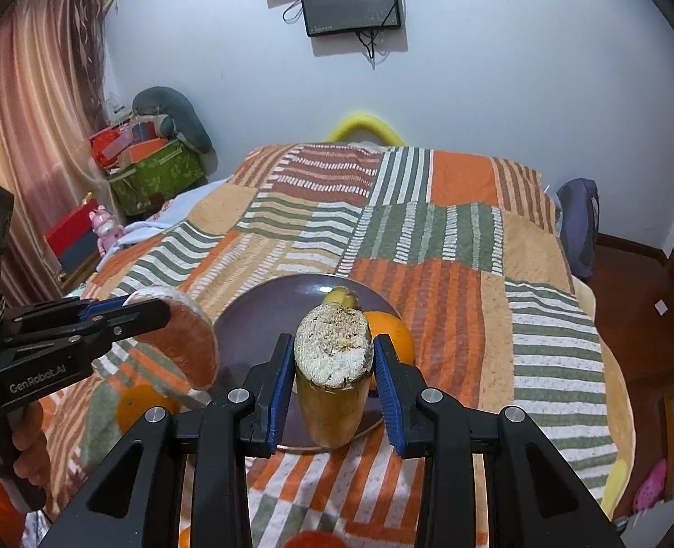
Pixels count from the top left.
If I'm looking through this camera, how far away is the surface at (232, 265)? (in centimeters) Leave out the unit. 37.3
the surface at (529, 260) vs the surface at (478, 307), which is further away surface at (529, 260)
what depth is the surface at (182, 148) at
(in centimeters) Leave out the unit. 131.7
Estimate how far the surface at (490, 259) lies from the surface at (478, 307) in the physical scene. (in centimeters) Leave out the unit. 8.5
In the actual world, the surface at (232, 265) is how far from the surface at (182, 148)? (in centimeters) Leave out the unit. 139.0
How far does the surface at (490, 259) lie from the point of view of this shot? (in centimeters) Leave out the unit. 32.3
